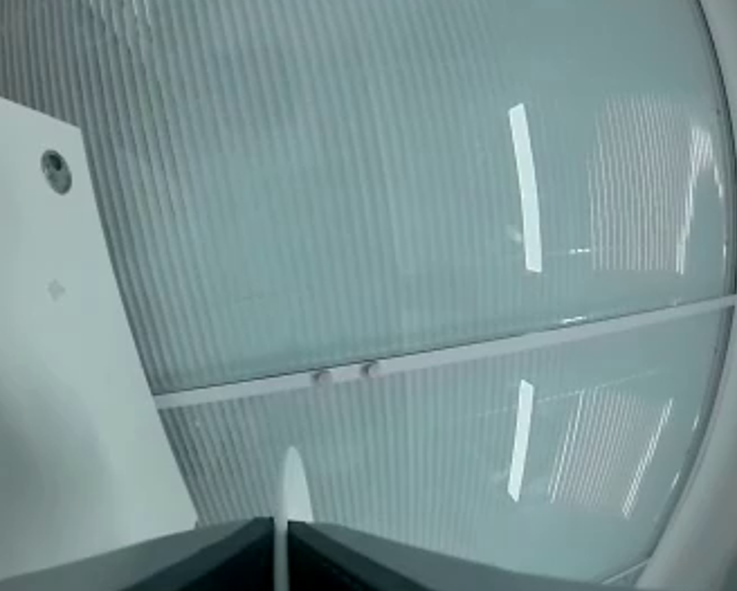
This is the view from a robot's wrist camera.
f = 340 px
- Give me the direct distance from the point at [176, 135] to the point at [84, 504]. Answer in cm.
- about 62.5 centimeters
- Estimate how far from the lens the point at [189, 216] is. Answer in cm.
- about 57.2 centimeters
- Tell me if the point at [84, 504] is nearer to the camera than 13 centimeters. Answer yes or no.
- no
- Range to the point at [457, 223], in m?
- about 0.679 meters
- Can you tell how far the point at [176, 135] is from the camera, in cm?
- about 54.6 centimeters
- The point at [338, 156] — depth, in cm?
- about 61.6 centimeters
